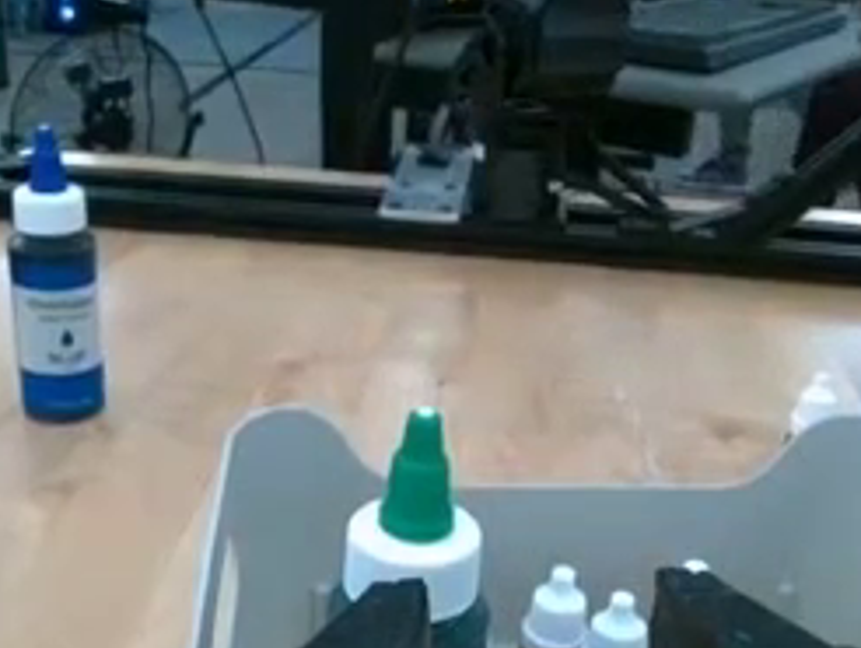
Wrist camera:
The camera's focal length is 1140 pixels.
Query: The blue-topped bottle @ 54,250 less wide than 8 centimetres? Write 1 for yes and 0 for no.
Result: 1
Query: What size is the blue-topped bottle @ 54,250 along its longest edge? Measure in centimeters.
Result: 11.4
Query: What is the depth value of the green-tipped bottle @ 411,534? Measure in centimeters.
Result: 24.4
